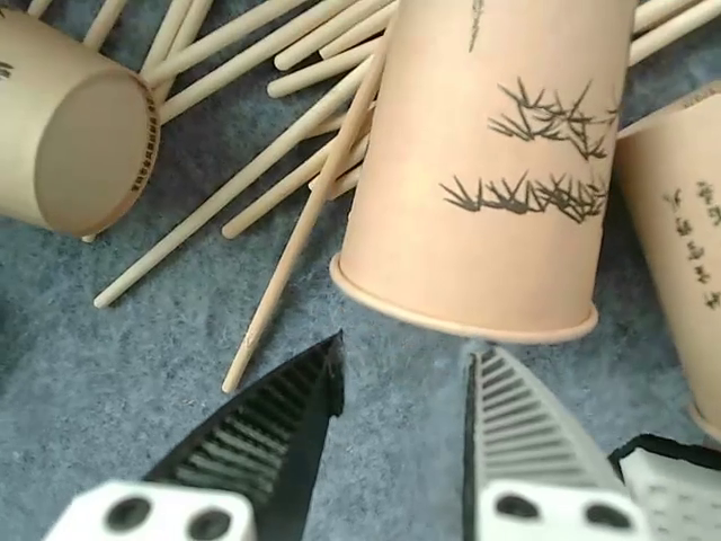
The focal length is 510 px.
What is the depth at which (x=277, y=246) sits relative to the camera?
0.642ft

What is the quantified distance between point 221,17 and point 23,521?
0.268 meters

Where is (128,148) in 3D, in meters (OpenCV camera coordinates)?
(-0.075, -0.040, 0.167)

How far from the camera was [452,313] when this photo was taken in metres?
0.119

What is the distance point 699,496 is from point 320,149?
0.181m

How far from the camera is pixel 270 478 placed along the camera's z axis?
0.085 meters

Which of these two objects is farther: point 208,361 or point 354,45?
point 208,361

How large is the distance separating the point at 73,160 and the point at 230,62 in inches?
2.40

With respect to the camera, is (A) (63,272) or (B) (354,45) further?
(A) (63,272)

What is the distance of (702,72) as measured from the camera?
15.5 centimetres

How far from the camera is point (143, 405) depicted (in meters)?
0.228

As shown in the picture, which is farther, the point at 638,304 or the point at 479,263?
the point at 638,304

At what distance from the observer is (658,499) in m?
0.180

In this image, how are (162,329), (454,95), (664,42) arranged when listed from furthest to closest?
(162,329), (664,42), (454,95)

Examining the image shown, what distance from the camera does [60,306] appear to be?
22.1cm

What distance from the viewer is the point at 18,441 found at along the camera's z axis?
0.248 m

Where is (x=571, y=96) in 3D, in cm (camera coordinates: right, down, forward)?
(4.5, -3.7, 11.0)

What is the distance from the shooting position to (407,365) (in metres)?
0.200

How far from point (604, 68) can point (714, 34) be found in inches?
2.87

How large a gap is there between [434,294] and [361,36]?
9.5 cm

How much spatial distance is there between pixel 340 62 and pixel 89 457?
8.38 inches

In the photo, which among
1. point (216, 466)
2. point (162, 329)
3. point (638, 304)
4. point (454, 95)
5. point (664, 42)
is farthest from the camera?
point (162, 329)

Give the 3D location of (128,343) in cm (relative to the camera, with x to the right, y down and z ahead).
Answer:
(-10.0, 3.1, 22.0)
